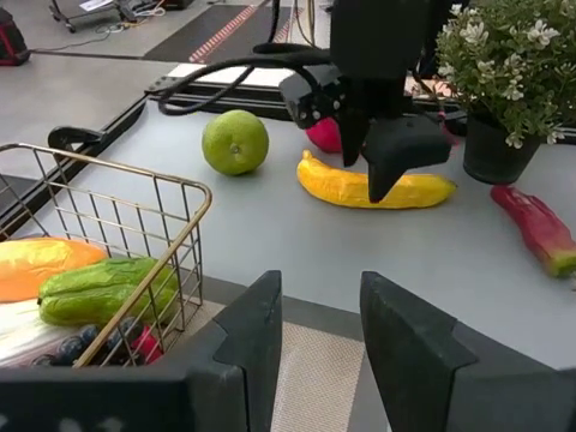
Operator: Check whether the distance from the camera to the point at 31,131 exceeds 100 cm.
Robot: yes
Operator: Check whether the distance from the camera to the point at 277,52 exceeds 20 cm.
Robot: yes
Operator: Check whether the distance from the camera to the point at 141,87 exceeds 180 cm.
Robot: yes
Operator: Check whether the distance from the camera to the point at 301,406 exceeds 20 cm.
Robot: yes
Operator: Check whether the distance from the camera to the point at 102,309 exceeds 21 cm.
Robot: yes
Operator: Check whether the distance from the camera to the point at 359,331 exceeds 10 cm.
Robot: yes
